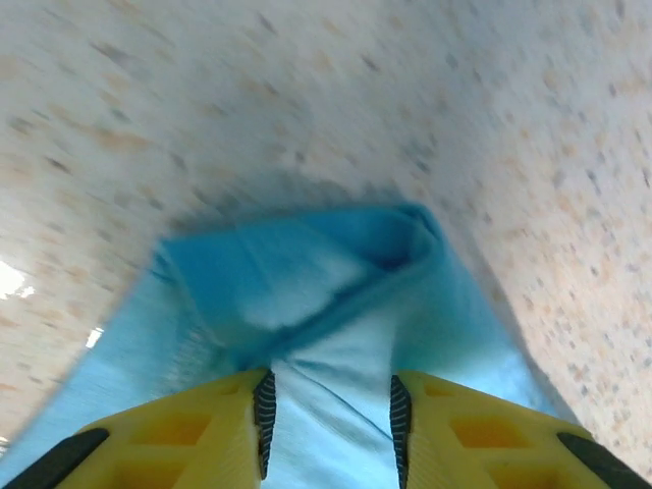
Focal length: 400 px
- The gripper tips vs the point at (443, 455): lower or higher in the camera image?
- higher
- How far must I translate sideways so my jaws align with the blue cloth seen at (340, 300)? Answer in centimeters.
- 0.2 cm to the right
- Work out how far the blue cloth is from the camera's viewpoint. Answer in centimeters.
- around 9.3 cm
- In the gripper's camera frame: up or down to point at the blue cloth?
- up
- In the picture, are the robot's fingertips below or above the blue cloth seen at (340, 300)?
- below
